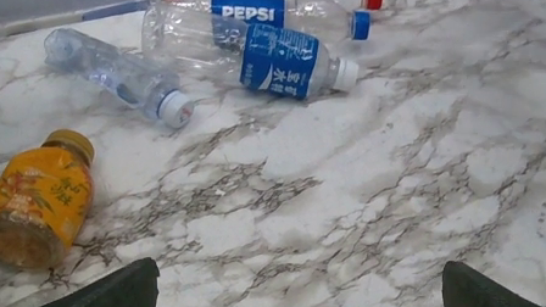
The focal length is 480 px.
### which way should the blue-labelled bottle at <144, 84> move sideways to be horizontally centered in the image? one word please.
Right.

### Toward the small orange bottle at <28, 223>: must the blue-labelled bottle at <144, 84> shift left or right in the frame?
Left.

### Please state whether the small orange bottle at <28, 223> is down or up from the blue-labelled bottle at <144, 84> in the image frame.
Down.

